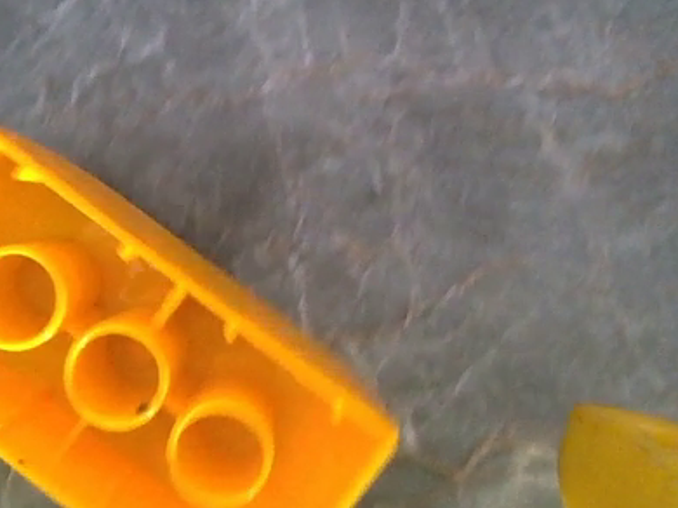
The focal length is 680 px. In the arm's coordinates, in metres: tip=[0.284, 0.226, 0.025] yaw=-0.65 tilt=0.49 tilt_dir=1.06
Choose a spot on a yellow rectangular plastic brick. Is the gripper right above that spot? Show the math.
Yellow rectangular plastic brick: at (119, 414)
Spot straight below the gripper: (277, 438)
Offset right in the image ≈ -0.019 m
Offset up in the image ≈ 0.005 m
Image right, in the arm's axes = (cos(yaw), sin(yaw)) = (cos(-0.65), sin(-0.65)) = (0.796, -0.605)
Image up, in the arm's axes = (-sin(yaw), cos(yaw)) = (0.605, 0.796)
Move = offset right × image right + offset up × image up = -0.019 × (0.796, -0.605) + 0.005 × (0.605, 0.796) = (-0.012, 0.015) m
New position = tip + move = (0.284, 0.226) + (-0.012, 0.015) = (0.272, 0.241) m
Distance to move = √((-0.012)² + 0.015²) = 0.019 m
Lined up (within 0.02 m)? 0.019 < 0.02, so yes
